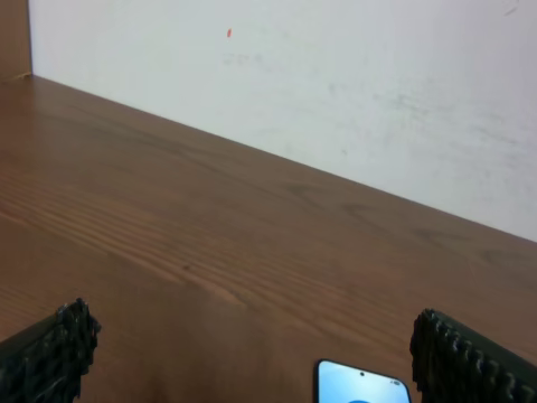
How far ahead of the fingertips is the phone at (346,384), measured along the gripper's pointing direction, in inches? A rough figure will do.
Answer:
Approx. 4 in.
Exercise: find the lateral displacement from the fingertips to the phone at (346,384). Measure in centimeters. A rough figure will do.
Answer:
About 7 cm to the right.
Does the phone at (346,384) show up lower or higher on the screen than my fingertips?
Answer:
The phone at (346,384) is lower in the picture.
